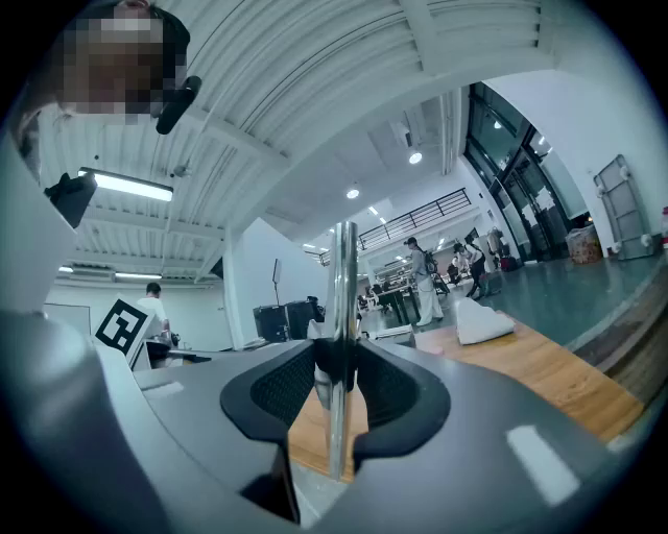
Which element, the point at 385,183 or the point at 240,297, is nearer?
the point at 240,297

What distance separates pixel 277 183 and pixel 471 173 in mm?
5517

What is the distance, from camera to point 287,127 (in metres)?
1.276

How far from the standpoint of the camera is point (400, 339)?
31.37 inches

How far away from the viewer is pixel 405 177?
16.664 feet

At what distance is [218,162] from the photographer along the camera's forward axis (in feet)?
4.414

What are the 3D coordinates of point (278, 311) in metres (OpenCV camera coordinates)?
(-1.011, 0.840, 2.584)

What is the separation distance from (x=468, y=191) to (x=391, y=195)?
110.45 inches

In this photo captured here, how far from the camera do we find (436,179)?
189.17 inches

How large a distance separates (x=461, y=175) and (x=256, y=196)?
6111mm

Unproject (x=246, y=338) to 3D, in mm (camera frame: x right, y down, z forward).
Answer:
(-1344, 1134, 2052)

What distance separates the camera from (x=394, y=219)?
227.15 inches

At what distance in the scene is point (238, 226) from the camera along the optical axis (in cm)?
228.5

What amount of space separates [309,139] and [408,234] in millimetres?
5027

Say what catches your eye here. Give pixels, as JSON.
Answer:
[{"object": "thin bright metal strip", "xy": [343, 293]}]

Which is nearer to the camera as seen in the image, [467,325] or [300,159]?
[467,325]

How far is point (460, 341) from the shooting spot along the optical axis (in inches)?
22.80

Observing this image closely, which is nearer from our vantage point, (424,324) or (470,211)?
(424,324)
